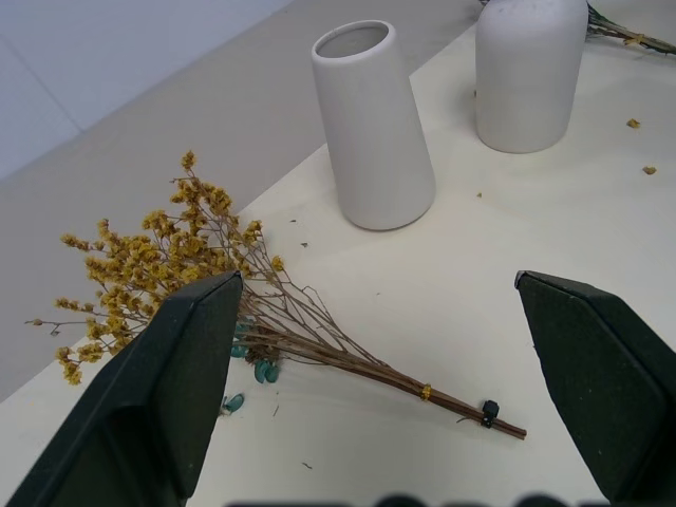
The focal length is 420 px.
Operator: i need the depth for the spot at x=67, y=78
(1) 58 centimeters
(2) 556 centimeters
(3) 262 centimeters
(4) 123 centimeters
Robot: 1
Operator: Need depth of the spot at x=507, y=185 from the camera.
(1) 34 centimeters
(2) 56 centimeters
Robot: 1
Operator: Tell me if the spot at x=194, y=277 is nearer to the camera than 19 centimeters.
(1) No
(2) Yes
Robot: 1
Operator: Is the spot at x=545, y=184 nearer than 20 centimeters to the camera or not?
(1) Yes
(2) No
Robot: 2
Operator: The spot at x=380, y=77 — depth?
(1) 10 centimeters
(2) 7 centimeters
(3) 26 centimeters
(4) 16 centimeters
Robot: 3
